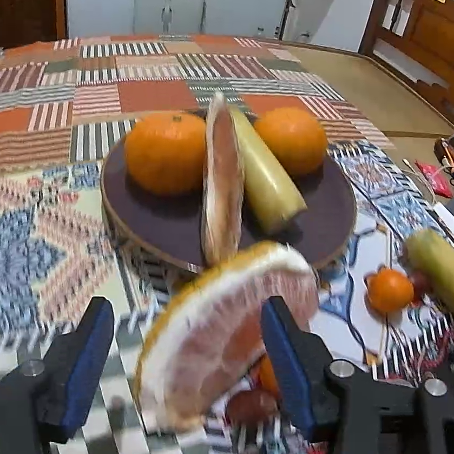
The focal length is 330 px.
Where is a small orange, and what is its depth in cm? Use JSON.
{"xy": [165, 147], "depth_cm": 21.0}
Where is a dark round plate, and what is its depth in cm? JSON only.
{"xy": [165, 225], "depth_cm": 22.2}
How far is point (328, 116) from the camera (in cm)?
80.1
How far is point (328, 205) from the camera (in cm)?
24.1
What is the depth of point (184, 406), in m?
0.139
